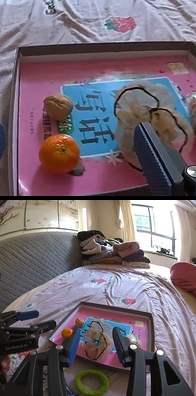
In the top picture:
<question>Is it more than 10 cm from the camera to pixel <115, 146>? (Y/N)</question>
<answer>Y</answer>
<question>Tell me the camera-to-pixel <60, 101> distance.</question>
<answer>roughly 27 cm</answer>
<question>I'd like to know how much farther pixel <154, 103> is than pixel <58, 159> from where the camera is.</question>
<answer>roughly 3 cm</answer>
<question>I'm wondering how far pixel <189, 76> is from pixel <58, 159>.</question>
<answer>roughly 26 cm</answer>
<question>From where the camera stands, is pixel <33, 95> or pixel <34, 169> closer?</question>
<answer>pixel <34, 169></answer>
